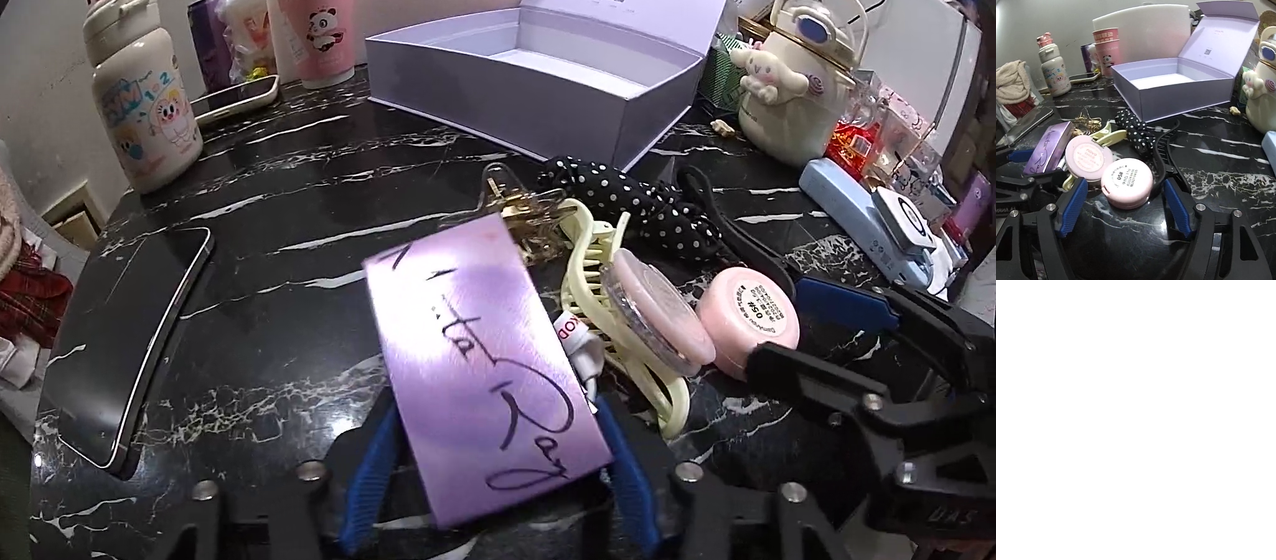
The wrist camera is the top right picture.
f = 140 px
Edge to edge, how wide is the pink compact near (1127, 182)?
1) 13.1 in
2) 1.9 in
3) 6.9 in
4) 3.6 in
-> 2)
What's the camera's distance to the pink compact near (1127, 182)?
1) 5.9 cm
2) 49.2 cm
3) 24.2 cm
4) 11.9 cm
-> 4)
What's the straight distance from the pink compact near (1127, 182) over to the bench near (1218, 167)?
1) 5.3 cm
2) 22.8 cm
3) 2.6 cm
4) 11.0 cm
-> 4)
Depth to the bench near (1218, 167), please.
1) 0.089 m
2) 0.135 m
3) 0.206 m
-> 2)
